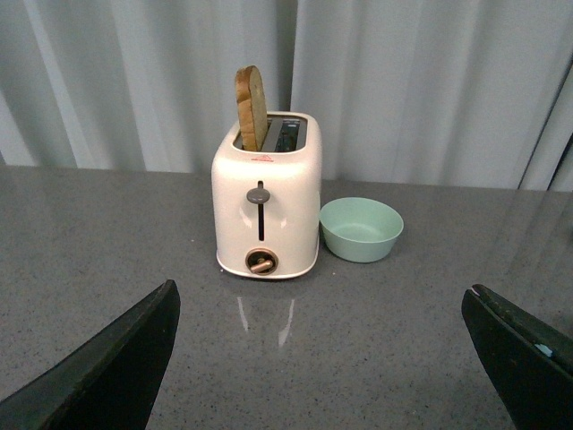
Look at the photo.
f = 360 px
fingertips—the cream toaster at column 266, row 206 distance? Answer in cm.
Answer: ~28.9 cm
